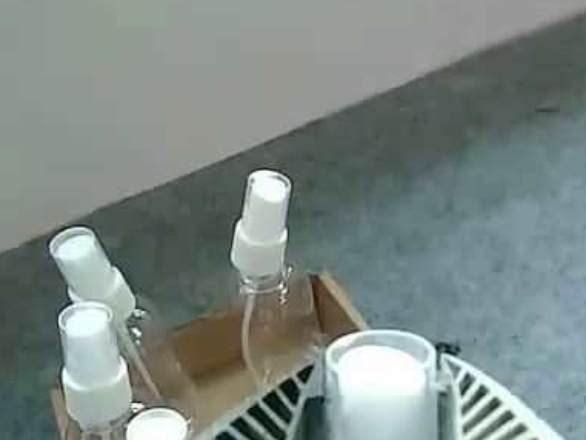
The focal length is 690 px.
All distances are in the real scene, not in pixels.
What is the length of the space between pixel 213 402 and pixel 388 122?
26.7 cm

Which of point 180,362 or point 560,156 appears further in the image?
point 560,156

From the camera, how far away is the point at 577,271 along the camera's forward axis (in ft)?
1.348

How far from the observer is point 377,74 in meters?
0.557

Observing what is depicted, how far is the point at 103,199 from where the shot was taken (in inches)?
19.81

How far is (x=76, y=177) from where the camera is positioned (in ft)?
1.587

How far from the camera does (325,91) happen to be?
1.780 feet

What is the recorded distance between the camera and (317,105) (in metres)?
0.547

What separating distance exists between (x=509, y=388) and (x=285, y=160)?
0.243m

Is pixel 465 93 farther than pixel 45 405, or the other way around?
pixel 465 93

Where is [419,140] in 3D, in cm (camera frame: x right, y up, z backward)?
(9.5, 6.0, -52.0)

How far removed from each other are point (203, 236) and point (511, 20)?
0.328m

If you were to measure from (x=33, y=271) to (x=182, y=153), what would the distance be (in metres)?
0.128

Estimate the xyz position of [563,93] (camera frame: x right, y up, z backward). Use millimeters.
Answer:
(214, 101, -542)

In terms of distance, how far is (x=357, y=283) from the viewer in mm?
426

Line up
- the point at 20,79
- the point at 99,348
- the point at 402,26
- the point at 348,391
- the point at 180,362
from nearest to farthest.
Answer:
the point at 348,391 → the point at 99,348 → the point at 180,362 → the point at 20,79 → the point at 402,26

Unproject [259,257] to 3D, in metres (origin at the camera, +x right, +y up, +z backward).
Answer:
(-0.014, -0.016, -0.294)

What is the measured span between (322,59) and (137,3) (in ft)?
0.470

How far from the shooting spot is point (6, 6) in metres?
0.405

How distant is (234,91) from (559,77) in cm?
26.3

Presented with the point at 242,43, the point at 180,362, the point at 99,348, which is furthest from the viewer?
the point at 242,43

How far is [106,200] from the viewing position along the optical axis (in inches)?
19.87

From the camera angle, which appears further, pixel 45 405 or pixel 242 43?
pixel 242 43
